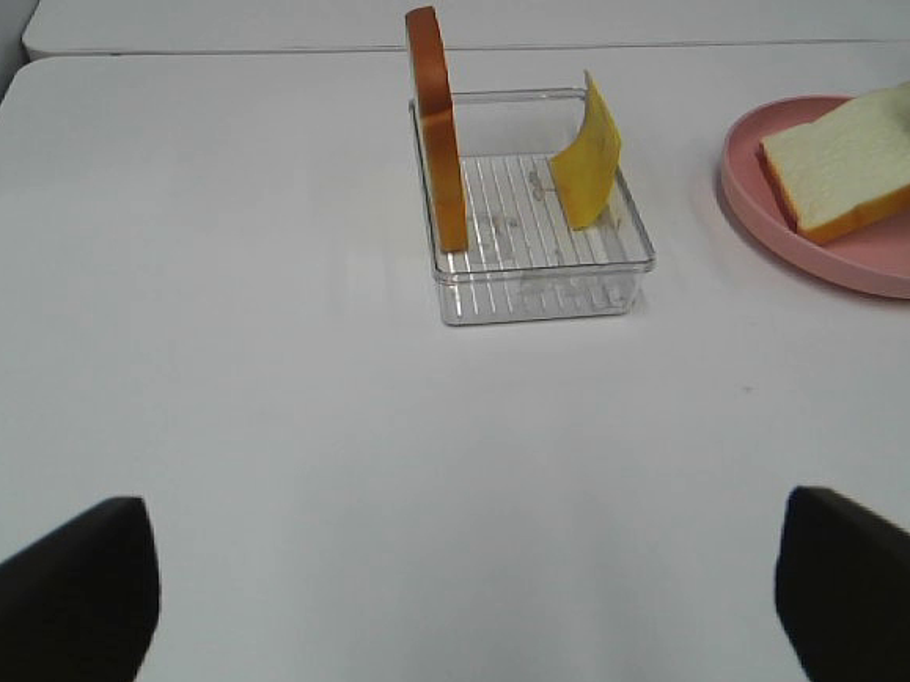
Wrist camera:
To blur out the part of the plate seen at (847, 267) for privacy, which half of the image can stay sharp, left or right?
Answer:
left
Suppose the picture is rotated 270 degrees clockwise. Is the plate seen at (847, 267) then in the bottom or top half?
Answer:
top
